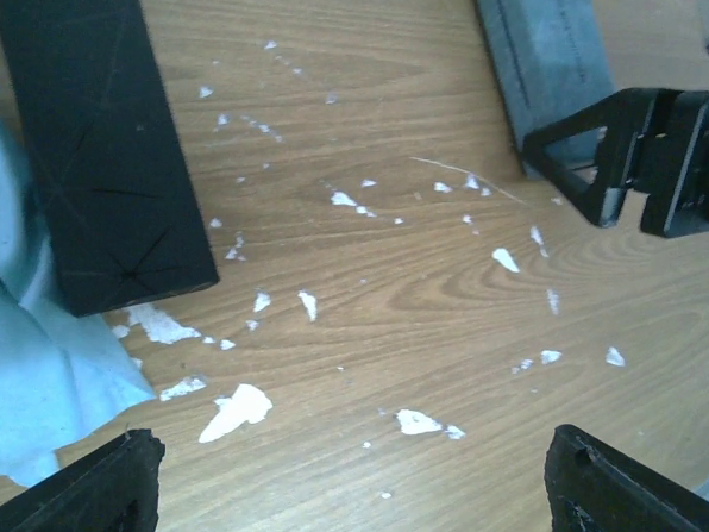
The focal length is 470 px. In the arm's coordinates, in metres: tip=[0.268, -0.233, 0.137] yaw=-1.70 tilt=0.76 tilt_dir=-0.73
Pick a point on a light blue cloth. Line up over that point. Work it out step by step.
Light blue cloth: pixel (54, 374)
Going straight down, the gripper lands at: (218, 410)
Error right in the image ≈ -0.063 m
Error up in the image ≈ 0.017 m
Image right, in the arm's axes = (cos(yaw), sin(yaw)) = (cos(-1.70), sin(-1.70)) = (-0.129, -0.992)
Image up, in the arm's axes = (-sin(yaw), cos(yaw)) = (0.992, -0.129)
Move = error right · image right + error up · image up = -0.063 · (-0.129, -0.992) + 0.017 · (0.992, -0.129) = (0.025, 0.060) m
New position = tip + move = (0.268, -0.233) + (0.025, 0.060) = (0.293, -0.173) m
Length of the move = √(0.025² + 0.060²) = 0.065 m
Lined up already (within 0.02 m)? 0.065 ≥ 0.02, so no
